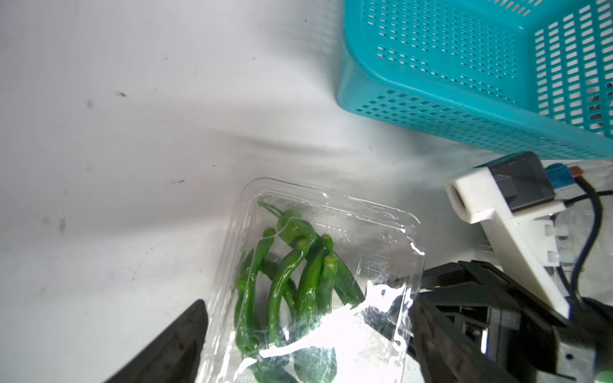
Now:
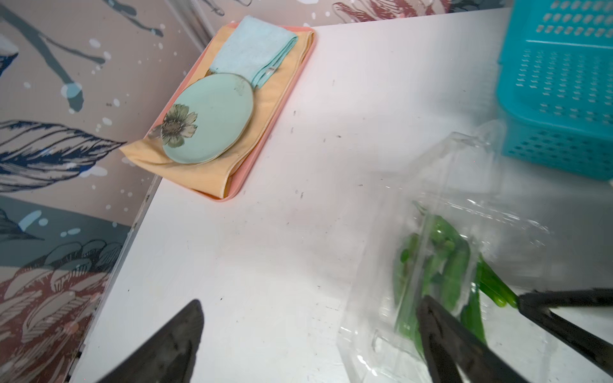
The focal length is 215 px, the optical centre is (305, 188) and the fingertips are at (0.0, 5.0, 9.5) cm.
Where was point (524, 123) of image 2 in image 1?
[375, 79]
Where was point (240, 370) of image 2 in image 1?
out of view
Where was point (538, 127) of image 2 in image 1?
[388, 86]
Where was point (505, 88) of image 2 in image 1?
[355, 24]
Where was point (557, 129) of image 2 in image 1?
[406, 90]
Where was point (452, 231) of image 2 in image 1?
[308, 230]
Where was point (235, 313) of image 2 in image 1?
out of view
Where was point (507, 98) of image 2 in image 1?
[357, 41]
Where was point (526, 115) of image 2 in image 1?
[378, 70]
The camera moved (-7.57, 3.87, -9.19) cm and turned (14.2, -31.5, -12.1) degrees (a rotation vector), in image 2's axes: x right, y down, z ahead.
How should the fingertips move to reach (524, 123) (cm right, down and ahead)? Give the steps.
Same point in image 1: (375, 79)
Lens distortion: small
With the camera's turn undone = (375, 79) rotated by (-14.2, 31.5, 12.1) degrees = (565, 144)
Disparity in x = 565 − 524 = 41 px
Pixels from centre = 565 − 305 = 260 px
Depth = (focal length × move right − pixels from centre × move ahead) ÷ disparity = (215 × (-7.57) − 260 × (-9.19)) ÷ 41 = (-1627.55 − (-2389.4)) ÷ 41 = 761.85 ÷ 41 = 18.6 cm
Right of the camera ≈ 19.1 cm
Down from the camera ≈ -5.3 cm
From the fingertips = (right, down, depth) − fingertips = (19.1, -5.3, 18.6) − (0.0, 5.0, 9.5) = (19.1, -10.3, 9.1) cm
Between the fingers? no
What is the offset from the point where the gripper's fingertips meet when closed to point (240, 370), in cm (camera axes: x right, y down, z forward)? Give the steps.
Same point in image 1: out of view, so can't triangulate
Depth ≈ 26.1 cm
Right of the camera ≈ -7.9 cm
Down from the camera ≈ 20.9 cm
From the fingertips = (right, down, depth) − fingertips = (-7.9, 20.9, 26.1) − (0.0, 5.0, 9.5) = (-7.9, 15.9, 16.6) cm
Between the fingers? no
